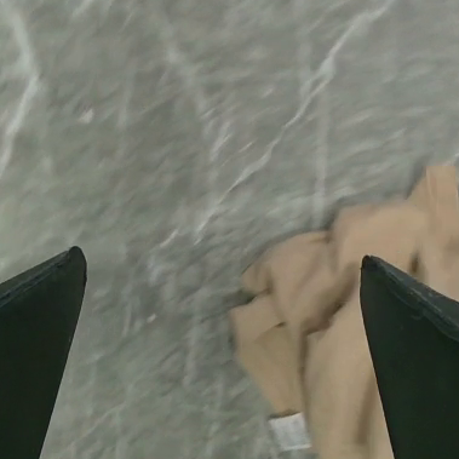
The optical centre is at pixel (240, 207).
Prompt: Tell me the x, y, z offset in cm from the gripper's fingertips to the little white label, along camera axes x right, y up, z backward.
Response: 4.6, -16.7, -24.5

